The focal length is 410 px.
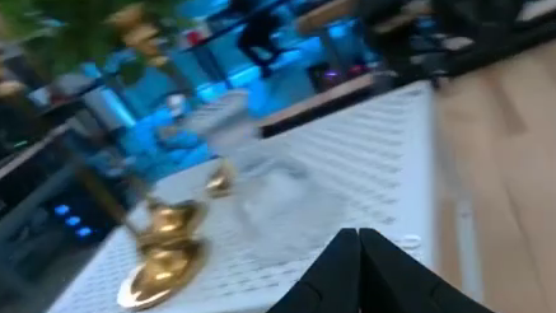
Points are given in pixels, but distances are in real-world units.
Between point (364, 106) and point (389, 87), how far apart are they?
342 mm

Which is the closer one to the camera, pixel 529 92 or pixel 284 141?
pixel 284 141

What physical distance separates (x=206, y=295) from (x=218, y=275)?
0.017 m

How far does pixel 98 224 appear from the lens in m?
3.841

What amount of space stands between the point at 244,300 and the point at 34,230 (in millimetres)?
4256

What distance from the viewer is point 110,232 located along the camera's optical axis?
12.725ft

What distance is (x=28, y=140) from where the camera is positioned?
13.212 feet

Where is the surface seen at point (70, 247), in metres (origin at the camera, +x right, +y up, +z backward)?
(-1.939, -0.862, -4.044)

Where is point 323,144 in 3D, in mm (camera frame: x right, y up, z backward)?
(41, 10, -364)

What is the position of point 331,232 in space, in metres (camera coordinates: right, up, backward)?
(0.032, -0.045, -0.244)

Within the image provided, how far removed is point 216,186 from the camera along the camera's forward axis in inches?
15.66

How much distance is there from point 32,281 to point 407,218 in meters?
4.391

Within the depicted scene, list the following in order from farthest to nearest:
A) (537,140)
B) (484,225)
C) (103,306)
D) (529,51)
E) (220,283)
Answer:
(529,51), (537,140), (484,225), (103,306), (220,283)

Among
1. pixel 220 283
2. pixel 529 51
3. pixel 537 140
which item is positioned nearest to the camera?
pixel 220 283

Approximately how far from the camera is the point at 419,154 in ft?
0.877

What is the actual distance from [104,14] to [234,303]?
12.41 inches

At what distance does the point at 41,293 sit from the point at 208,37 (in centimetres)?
285.3

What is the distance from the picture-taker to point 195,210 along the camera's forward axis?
37.1 cm

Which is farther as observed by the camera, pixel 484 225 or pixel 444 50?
pixel 444 50

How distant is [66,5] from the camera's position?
1.370 feet

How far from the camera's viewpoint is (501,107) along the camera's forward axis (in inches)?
20.79

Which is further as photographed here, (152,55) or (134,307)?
(152,55)

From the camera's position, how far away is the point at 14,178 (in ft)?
12.423
